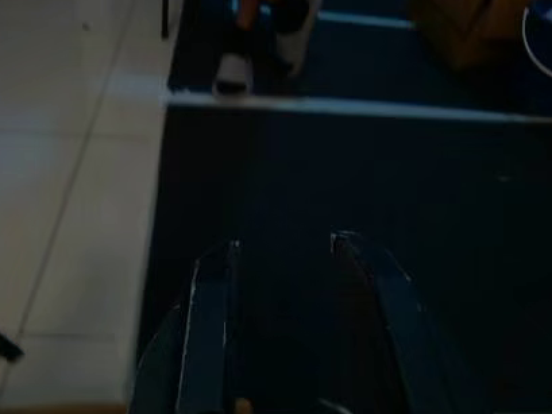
### Report the depth value at the point at 61,363.
(A) 48.7 centimetres
(B) 87.5 centimetres
(B)

### What distance separates the point at 155,353 from the camera?
(A) 8.3 centimetres
(B) 17.9 centimetres
(A)

### How far is the point at 43,293 from me, looking through this camera?
(A) 153.3 centimetres
(B) 95.5 centimetres
(B)

### From where this photo was taken, how far away is the point at 149,391?
(A) 17.9 centimetres
(B) 11.5 centimetres
(C) 27.8 centimetres
(D) 7.4 centimetres
(D)

### Looking at this photo, is the point at 249,95 farther from the camera than the point at 421,371?
(A) Yes
(B) No
(A)

